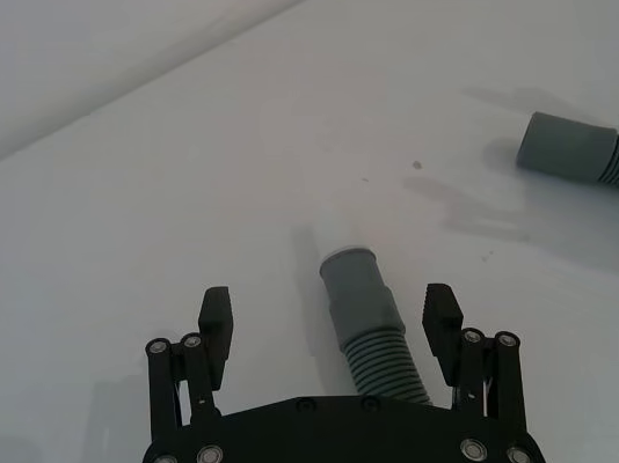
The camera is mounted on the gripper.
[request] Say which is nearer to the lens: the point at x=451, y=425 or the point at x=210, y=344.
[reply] The point at x=451, y=425 is nearer the lens.
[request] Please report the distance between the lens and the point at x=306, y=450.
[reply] Looks like 9.5 centimeters.
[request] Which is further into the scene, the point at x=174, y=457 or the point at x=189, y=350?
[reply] That's the point at x=189, y=350.
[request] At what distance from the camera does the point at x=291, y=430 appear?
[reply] Somewhere near 9.9 centimeters.
